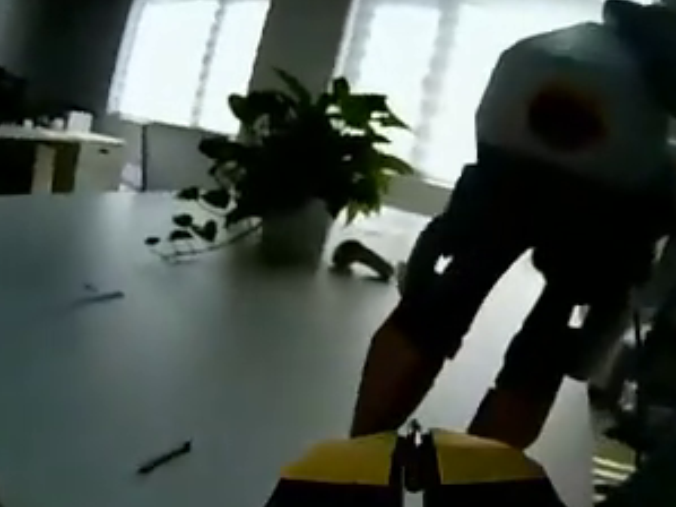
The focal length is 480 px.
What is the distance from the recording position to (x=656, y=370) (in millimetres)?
1248

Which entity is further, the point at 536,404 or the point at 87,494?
the point at 87,494

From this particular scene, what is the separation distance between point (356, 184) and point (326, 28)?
2.17 m

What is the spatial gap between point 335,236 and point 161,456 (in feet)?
3.04

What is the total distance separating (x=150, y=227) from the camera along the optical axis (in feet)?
3.07

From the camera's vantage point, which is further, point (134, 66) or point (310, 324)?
point (134, 66)

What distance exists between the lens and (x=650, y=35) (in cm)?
13.6

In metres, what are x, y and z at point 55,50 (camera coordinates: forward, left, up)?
(4.384, 3.271, 2.163)

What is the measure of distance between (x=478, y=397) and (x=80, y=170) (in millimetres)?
3150

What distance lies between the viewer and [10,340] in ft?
1.30

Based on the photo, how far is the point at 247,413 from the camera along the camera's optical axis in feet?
1.30

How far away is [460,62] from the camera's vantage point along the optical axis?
2.42 meters

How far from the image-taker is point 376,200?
3.104ft

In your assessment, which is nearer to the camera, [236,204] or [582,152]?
[582,152]

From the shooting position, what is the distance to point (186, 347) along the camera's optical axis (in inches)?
19.21

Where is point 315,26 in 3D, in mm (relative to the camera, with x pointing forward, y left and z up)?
(2748, 172, 1399)

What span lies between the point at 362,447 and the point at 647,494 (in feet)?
1.01

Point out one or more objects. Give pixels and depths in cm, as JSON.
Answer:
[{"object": "potted plant", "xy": [301, 155], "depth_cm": 88.4}, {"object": "loose cotter pin", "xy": [168, 456], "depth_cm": 31.3}]
